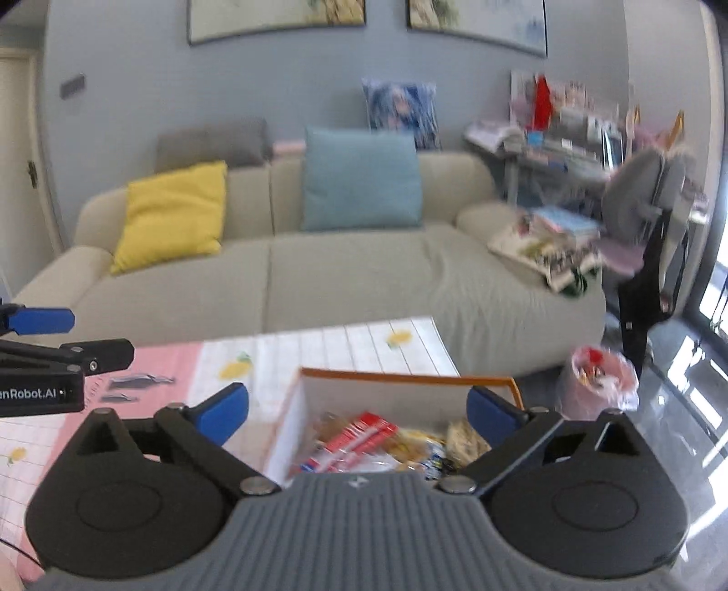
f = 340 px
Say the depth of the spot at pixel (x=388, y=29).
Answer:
1.131 m.
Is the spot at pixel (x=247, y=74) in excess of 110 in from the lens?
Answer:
No.
